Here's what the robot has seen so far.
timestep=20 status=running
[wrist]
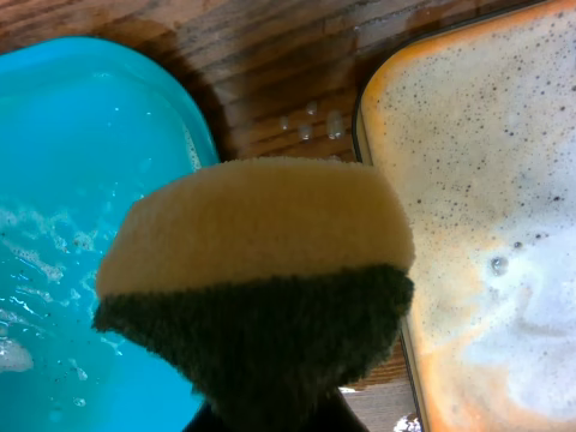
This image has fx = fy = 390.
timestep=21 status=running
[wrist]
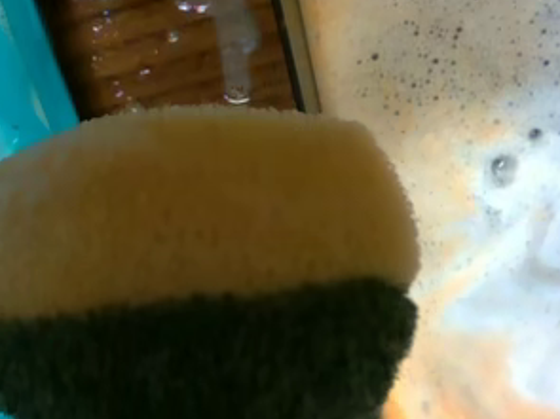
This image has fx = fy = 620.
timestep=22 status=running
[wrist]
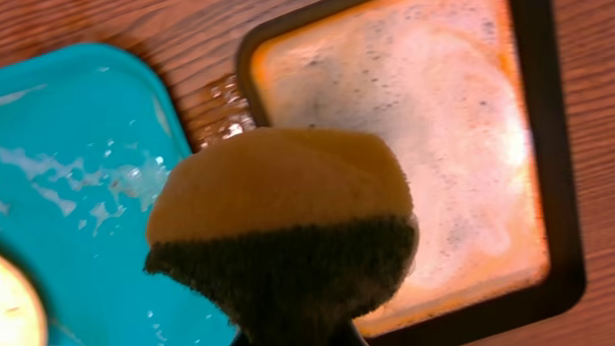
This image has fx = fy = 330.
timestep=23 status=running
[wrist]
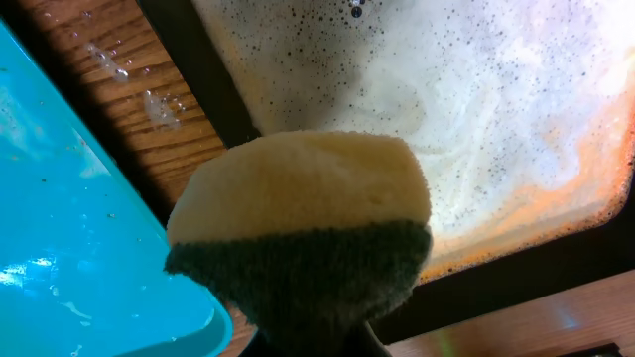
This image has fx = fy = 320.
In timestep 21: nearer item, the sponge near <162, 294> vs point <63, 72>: sponge near <162, 294>
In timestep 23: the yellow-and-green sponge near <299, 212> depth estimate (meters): 0.070
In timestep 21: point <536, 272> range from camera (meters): 0.201
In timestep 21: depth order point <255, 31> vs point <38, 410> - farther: point <255, 31>
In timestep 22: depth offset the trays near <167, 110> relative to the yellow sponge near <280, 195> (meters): 0.148
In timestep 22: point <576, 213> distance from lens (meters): 0.232
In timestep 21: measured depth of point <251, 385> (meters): 0.067
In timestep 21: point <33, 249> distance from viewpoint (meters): 0.069
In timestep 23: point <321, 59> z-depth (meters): 0.130
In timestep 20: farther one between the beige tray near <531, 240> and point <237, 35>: beige tray near <531, 240>
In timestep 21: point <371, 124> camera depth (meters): 0.166
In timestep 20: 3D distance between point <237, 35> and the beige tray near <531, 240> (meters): 0.151
